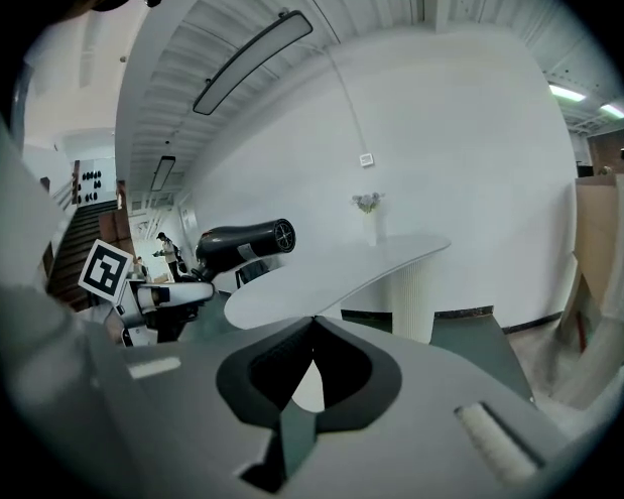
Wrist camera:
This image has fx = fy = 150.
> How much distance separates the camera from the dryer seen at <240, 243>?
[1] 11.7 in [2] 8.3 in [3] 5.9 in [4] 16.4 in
[2] 8.3 in
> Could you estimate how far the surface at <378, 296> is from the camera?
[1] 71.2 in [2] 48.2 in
[2] 48.2 in
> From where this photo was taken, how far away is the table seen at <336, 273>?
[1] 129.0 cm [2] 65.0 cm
[2] 65.0 cm
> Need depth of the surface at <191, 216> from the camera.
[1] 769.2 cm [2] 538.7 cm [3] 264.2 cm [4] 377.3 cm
[3] 264.2 cm
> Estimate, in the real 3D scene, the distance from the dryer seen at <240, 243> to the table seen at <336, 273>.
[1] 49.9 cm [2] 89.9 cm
[1] 49.9 cm
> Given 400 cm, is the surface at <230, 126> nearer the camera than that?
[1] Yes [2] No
[1] Yes
